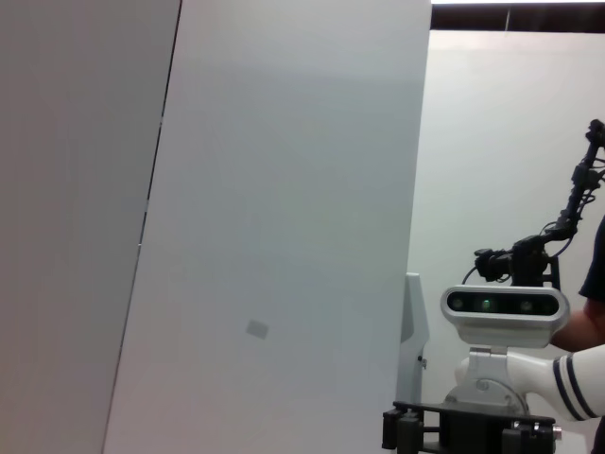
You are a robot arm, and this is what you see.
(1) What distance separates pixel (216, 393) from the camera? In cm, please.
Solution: 84.2 cm
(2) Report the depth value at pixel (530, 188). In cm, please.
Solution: 254.1 cm
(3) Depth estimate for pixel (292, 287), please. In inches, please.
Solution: 33.7 in
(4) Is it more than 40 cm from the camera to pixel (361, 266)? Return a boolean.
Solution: true
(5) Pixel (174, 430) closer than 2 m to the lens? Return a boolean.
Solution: true
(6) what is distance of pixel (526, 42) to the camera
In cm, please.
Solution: 273.0 cm
